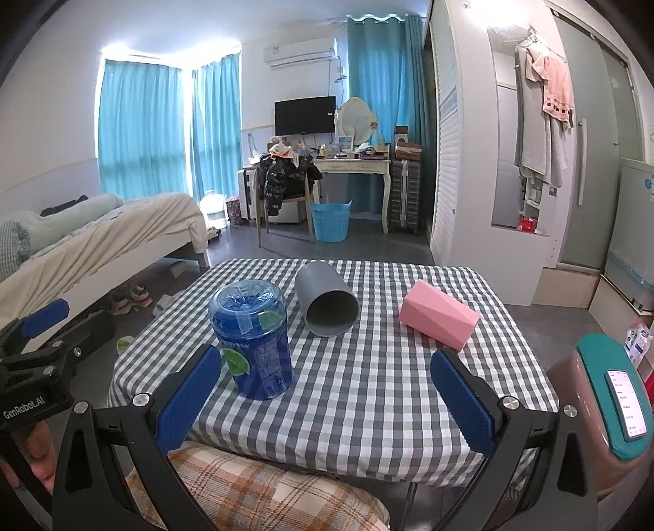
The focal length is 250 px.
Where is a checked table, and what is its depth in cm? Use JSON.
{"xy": [368, 392], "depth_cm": 23.9}
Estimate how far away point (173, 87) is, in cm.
232.7
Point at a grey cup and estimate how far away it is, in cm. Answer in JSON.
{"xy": [327, 304], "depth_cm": 37.1}
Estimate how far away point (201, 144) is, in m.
3.056
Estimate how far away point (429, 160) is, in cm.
218.0
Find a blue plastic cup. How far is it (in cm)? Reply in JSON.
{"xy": [254, 341], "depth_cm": 19.6}
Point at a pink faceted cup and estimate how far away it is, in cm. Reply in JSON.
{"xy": [437, 317], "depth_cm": 28.1}
